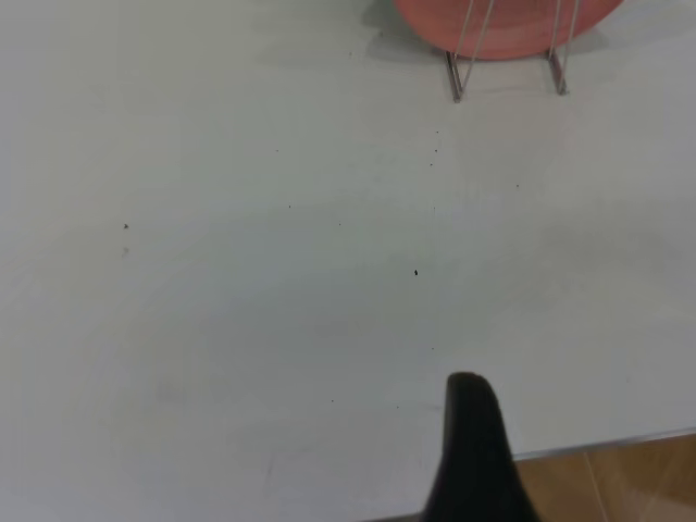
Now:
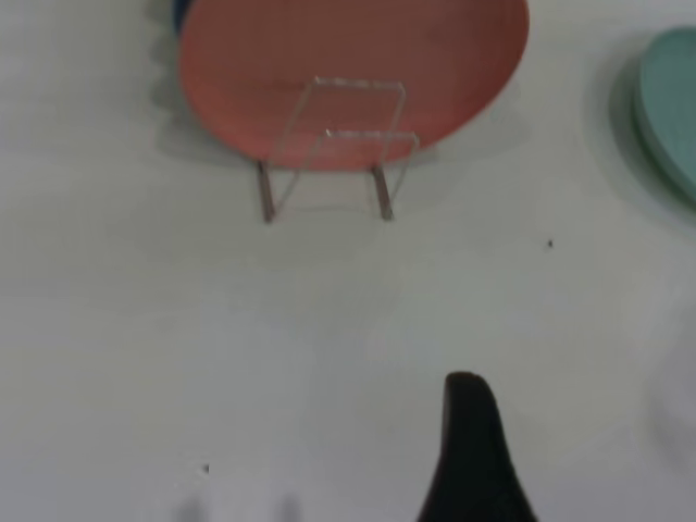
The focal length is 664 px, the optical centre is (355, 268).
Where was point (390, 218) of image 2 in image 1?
[564, 91]
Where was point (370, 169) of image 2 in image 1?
[544, 57]
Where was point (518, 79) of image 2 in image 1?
out of view
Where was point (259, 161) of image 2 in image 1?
[448, 54]
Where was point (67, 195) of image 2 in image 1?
[306, 90]
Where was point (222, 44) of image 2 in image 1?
out of view
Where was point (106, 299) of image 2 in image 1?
[335, 158]
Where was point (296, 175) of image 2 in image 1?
[479, 66]
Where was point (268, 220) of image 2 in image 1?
[457, 100]
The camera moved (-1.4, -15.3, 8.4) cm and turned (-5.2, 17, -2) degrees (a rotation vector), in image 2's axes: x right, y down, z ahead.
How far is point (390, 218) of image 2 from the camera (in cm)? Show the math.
In image 1: (564, 91)
Lens distortion: small
Corrected for the turn = (564, 91) rotated by (5.2, -17, 2) degrees = (370, 39)
Parallax in y = 39 − 218 = -179 px
Pixels from centre = 39 − 268 = -229 px
Depth = (focal length × move down − pixels from centre × move ahead) / parallax = (664 × (-15.3) − (-229) × 8.4) / (-179) = (-10159.2 − (-1923.6)) / (-179) = -8235.6 / (-179) = 46.0 cm
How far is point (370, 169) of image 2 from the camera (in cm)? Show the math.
In image 1: (544, 57)
Lens distortion: small
Corrected for the turn = (544, 57) rotated by (5.2, -17, 2) degrees = (353, 2)
Parallax in y = 2 − 169 = -167 px
Pixels from centre = 2 − 268 = -266 px
Depth = (focal length × move down − pixels from centre × move ahead) / parallax = (664 × (-15.3) − (-266) × 8.4) / (-167) = (-10159.2 − (-2234.4)) / (-167) = -7924.8 / (-167) = 47.5 cm
